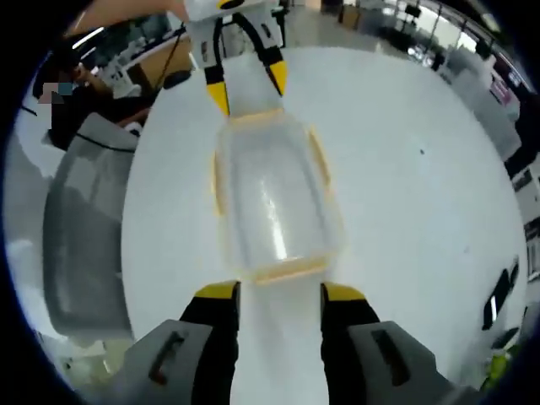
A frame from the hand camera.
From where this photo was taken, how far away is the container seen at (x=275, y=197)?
The camera is 9.2 inches from the container seen at (x=275, y=197).

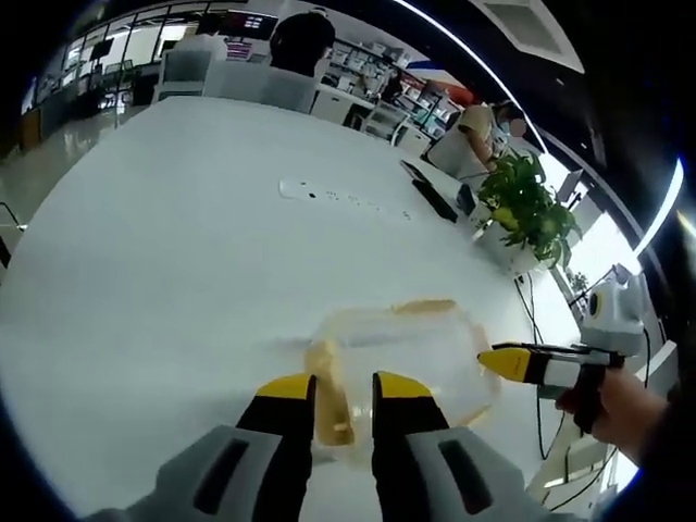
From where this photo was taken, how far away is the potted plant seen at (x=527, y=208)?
The camera is 17.5 inches from the potted plant seen at (x=527, y=208).

